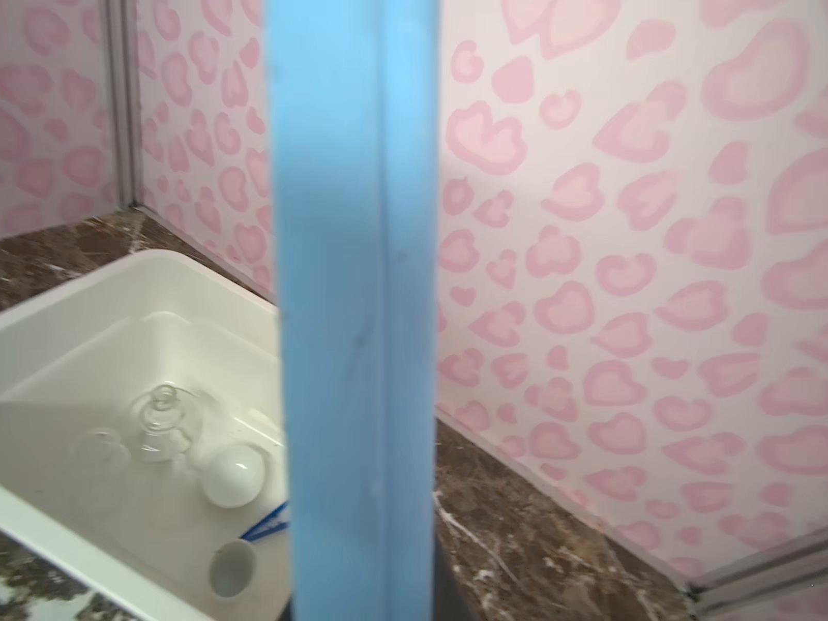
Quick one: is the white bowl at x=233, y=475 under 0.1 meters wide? Yes
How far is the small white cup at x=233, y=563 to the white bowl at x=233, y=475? 0.09 meters
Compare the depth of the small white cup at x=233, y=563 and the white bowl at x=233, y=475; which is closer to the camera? The small white cup
